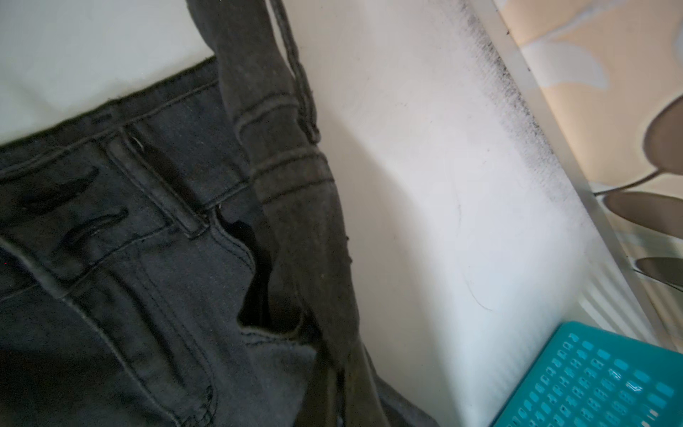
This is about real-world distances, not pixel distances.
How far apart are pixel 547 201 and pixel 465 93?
0.139 m

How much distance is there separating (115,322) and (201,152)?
100mm

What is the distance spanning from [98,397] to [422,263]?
22.4 centimetres

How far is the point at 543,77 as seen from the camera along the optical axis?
214 mm

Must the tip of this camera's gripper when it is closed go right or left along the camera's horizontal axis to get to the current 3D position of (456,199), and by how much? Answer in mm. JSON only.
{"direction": "right", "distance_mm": 97}

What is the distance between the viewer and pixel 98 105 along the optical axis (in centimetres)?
11.7

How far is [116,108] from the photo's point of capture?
0.117 m

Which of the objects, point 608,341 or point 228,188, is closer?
point 228,188

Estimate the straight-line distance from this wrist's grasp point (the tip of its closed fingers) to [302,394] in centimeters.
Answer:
3.3

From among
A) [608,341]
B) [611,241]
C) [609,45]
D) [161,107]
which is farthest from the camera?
[611,241]

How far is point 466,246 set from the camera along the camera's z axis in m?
0.213

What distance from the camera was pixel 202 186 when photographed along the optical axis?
0.418ft

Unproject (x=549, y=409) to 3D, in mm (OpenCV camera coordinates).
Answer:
(211, 187, 241)

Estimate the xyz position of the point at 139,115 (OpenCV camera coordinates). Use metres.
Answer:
(-0.101, -0.045, 0.119)

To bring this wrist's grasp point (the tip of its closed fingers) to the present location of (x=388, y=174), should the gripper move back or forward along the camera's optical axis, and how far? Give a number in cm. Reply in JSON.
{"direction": "forward", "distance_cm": 8.3}

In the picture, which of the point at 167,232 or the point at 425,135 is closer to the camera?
the point at 167,232

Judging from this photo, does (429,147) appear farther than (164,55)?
Yes

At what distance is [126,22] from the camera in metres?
0.117

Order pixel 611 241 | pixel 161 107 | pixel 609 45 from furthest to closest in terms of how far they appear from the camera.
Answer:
1. pixel 611 241
2. pixel 609 45
3. pixel 161 107

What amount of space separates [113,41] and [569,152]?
37.6 centimetres

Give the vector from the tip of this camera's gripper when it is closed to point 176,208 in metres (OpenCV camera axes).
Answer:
(-0.086, -0.052, 0.031)

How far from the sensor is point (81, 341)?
0.419 ft

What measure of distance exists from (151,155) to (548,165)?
0.309 m

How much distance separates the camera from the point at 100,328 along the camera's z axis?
0.423ft

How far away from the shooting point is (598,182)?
0.260m

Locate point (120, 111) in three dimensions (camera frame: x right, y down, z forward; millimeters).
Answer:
(-109, -46, 117)

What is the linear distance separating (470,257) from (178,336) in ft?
0.752
